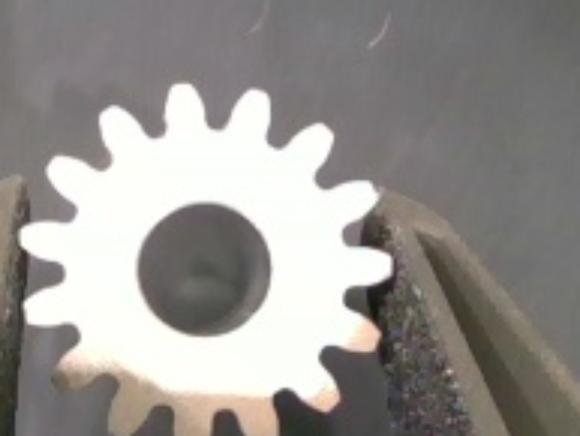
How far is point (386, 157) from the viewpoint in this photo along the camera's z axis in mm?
174

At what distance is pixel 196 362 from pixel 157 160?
0.073 feet

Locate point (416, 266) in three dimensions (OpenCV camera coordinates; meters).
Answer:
(0.013, 0.005, 0.106)

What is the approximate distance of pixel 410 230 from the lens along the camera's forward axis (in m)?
0.112

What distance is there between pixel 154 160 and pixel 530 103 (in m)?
0.093

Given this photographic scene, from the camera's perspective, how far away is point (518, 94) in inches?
7.07

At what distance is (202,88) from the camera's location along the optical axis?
17.1cm

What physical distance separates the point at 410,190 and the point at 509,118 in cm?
2.2

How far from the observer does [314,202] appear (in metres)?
0.110

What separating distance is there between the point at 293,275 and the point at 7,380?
3.4 cm

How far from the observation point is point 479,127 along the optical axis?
178 millimetres

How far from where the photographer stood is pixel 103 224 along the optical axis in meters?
0.104

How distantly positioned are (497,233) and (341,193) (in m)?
0.071

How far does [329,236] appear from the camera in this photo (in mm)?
110

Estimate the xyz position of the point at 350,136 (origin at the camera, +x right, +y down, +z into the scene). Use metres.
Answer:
(0.010, -0.014, 0.174)

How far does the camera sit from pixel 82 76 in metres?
0.167

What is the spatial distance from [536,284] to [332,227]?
76mm

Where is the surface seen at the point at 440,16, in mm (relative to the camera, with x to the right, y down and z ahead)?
(25, -35, 179)
